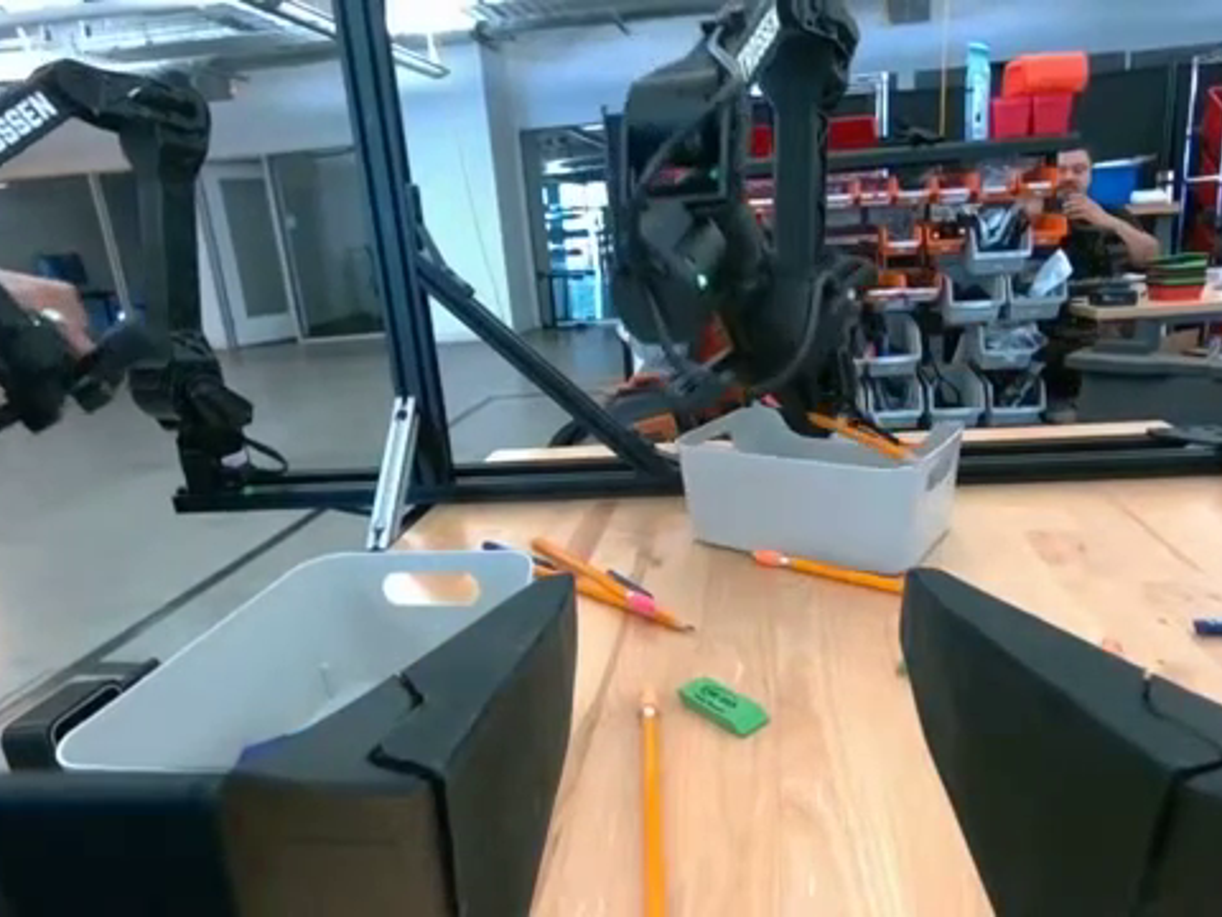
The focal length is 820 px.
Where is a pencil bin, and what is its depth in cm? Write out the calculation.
Location: (810, 497)
Endpoints: (682, 477), (951, 502)
Span in the image = sqrt((951 - 682)**2 + (502 - 477)**2) = 270 px
Physical span ~ 20.4 cm
Depth = focal length * physical span / span in the image = 820 * 20.4 / 270 = 62.0 cm
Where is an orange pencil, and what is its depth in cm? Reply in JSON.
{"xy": [770, 559], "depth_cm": 59.7}
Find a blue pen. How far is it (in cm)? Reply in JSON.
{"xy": [1210, 625], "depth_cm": 46.0}
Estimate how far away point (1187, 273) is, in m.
2.229
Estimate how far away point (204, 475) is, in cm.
81.6
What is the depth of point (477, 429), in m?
4.000
